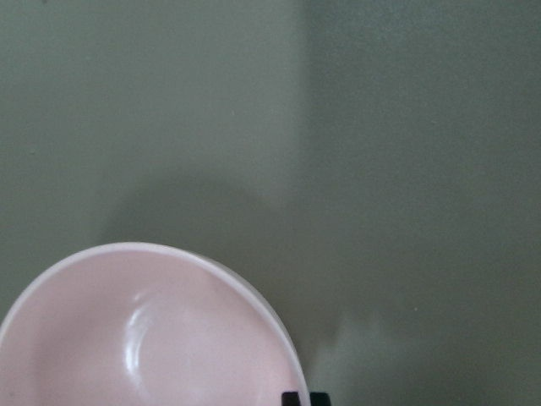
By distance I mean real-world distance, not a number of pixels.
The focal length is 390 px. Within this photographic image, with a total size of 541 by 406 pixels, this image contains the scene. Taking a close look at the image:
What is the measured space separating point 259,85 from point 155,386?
6.52 inches

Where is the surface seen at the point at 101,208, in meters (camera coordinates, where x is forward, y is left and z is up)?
(0.231, 0.101, -0.004)

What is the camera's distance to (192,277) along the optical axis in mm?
192

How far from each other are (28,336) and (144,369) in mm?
58

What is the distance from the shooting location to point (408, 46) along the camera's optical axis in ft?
0.593

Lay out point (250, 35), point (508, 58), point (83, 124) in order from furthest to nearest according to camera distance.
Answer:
point (83, 124) → point (250, 35) → point (508, 58)

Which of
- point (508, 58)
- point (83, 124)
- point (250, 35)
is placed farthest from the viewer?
point (83, 124)

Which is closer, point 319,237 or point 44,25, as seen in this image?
point 319,237

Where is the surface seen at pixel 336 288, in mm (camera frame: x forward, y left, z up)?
(192, -32, -42)

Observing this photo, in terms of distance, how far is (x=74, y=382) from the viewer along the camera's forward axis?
0.192m

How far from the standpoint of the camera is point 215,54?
0.209m

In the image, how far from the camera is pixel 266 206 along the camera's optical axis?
0.202m

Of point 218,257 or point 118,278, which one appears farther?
point 218,257

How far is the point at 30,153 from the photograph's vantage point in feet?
0.808

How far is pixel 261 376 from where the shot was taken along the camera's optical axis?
0.625ft

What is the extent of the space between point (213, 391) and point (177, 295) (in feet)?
0.171

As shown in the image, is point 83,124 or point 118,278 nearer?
point 118,278

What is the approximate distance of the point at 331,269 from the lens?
19.2cm

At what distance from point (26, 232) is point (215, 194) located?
0.436ft

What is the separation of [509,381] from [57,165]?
0.871 ft

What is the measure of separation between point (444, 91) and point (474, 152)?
0.100 feet

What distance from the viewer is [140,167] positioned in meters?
0.223

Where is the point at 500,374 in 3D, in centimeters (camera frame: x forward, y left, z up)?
(17.1, -10.1, -7.6)
